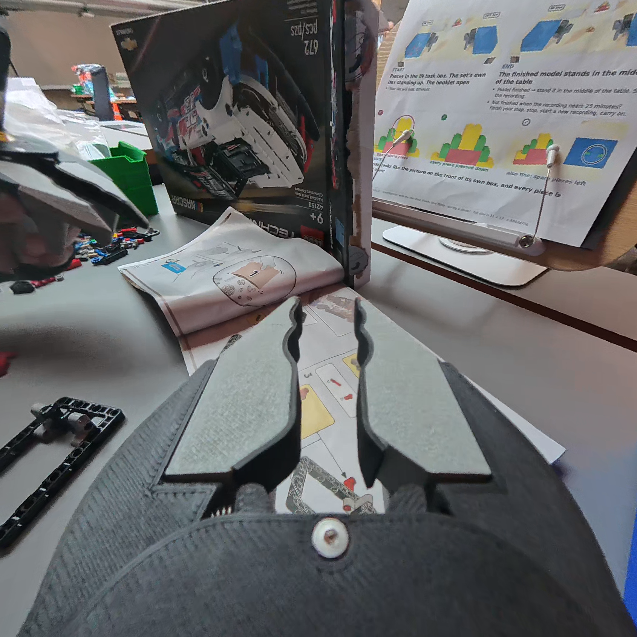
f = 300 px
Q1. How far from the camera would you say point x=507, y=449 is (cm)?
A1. I'd say 7 centimeters.

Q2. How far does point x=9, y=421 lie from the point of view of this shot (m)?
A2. The camera is 0.23 meters from point x=9, y=421.

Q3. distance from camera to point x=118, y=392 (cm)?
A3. Its depth is about 25 centimeters.

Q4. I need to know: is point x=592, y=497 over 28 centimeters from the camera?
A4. no

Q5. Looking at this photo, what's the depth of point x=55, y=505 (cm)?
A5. Approximately 18 centimeters.

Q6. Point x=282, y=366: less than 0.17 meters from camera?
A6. yes

